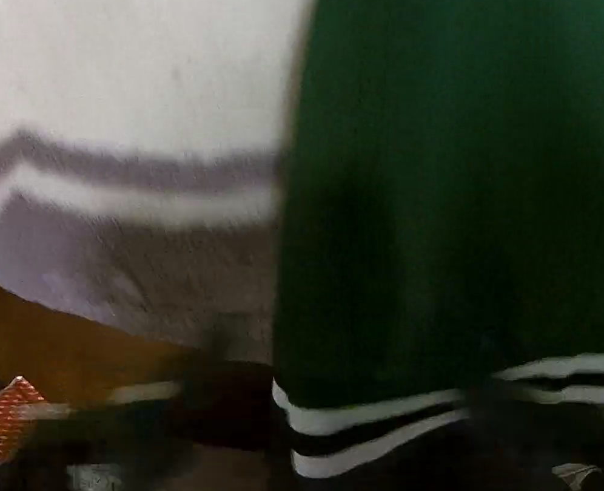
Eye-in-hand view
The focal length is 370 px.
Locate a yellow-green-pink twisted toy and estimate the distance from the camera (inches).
I'd need a view that shows the yellow-green-pink twisted toy, and this one doesn't.
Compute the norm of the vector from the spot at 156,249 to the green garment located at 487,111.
Estimated: 5.9 inches.
